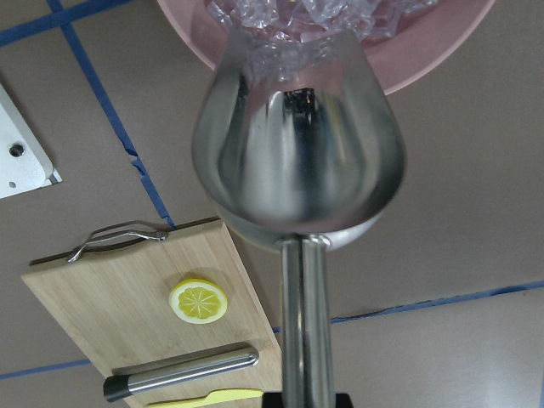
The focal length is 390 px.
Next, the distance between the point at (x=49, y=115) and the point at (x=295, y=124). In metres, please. roughly 0.30 meters
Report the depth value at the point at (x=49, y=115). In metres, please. Close to 0.35 meters.
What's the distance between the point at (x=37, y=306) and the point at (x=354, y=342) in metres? Approximately 0.40 meters.
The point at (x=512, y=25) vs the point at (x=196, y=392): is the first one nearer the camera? Yes
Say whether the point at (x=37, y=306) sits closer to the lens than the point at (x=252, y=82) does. No
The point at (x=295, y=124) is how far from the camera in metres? Looks like 0.14 meters.
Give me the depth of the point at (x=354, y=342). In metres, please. Maybe 0.51 meters.
